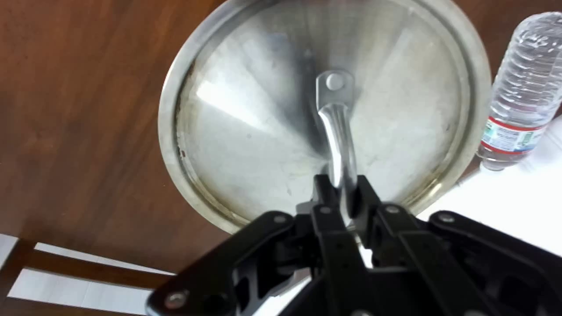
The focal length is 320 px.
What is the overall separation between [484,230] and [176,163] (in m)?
0.158

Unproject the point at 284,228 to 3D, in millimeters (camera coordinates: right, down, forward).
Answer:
(1, 25, 114)

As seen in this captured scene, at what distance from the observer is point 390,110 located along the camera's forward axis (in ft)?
0.588

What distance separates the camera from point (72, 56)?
1.037ft

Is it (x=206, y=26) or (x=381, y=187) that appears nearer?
(x=206, y=26)

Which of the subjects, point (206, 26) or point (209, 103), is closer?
point (206, 26)

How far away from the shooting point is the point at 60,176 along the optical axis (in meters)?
0.430

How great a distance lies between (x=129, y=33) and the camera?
0.303 m

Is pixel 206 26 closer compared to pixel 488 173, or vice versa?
pixel 206 26

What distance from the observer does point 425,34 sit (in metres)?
0.159

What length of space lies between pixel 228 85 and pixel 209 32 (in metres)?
0.028

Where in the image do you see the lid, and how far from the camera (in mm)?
[254,163], 197 mm

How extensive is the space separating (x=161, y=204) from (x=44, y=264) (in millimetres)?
272

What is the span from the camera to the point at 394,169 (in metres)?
0.205

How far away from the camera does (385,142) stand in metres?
0.191

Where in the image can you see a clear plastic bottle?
(522,88)

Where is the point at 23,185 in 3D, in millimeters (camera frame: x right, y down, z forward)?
(-351, 35, 437)

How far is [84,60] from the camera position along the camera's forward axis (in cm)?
31.9

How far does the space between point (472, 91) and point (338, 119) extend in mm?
81
